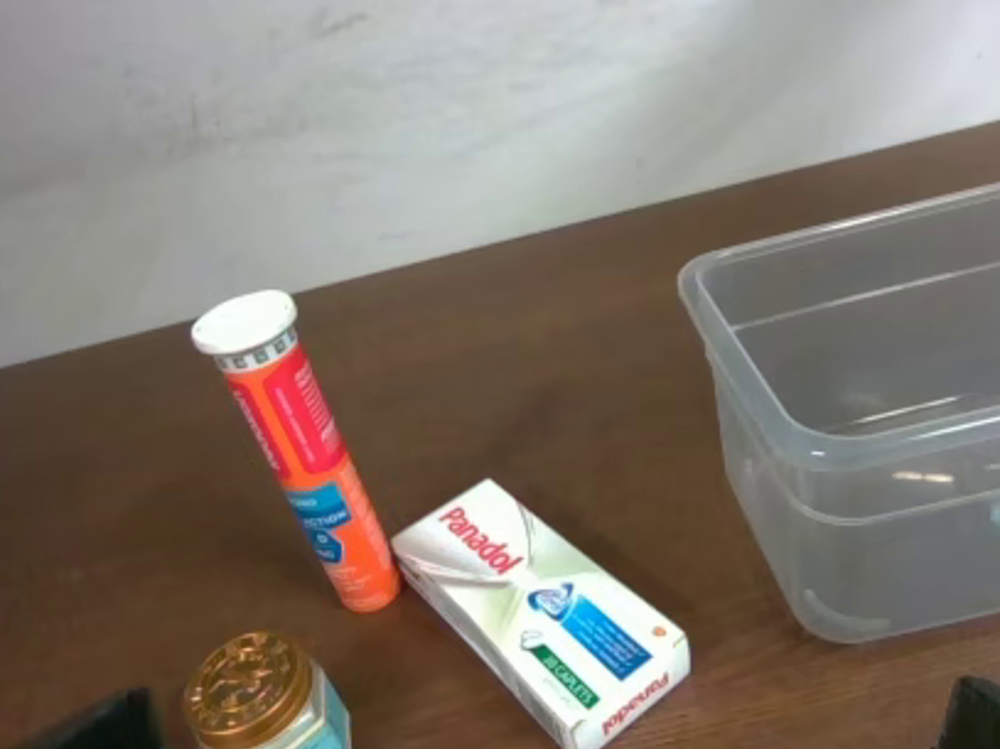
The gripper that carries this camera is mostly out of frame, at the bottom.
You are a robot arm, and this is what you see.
Question: Fingertips to the small white box located at (x=583, y=649), what's the distance? (in centimetres)
Answer: From the fingertips, the distance to the small white box located at (x=583, y=649) comes to 17.6 centimetres.

Question: Relative to my fingertips, how far to the side is the slim orange tube located at (x=244, y=332)? (in centimetres)
Answer: To be in line with the slim orange tube located at (x=244, y=332), the fingertips should slide 10.1 centimetres to the left.

Question: In a straight line, how far is the little gold-lidded jar located at (x=266, y=710) from the fingertips? (in centimetres)
Answer: The Euclidean distance from the gripper fingertips to the little gold-lidded jar located at (x=266, y=710) is 17.9 centimetres.

Question: What's the range from the camera to the slim orange tube located at (x=244, y=332)? (in centimetres)
Answer: Seen from the camera, the slim orange tube located at (x=244, y=332) lies at a depth of 25.5 centimetres.

